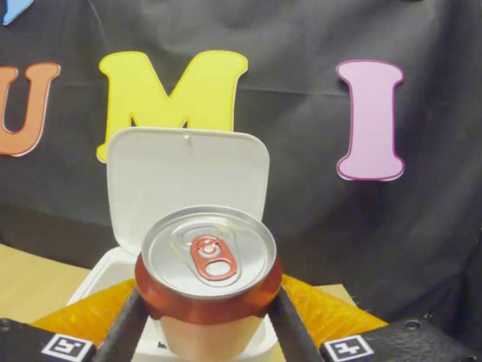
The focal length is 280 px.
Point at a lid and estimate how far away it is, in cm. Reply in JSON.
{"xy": [179, 169], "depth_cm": 31.2}
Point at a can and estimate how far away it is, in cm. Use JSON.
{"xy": [206, 264], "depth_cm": 10.1}
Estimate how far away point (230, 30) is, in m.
0.571
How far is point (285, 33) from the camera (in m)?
0.556
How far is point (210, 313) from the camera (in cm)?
9.2
